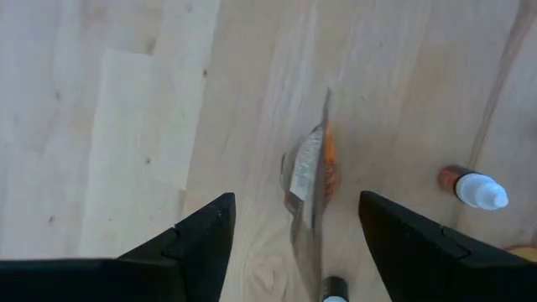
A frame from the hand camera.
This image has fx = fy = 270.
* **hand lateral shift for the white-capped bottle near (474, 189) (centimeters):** 9.6 to the right
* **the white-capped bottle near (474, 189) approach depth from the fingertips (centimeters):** 3.0
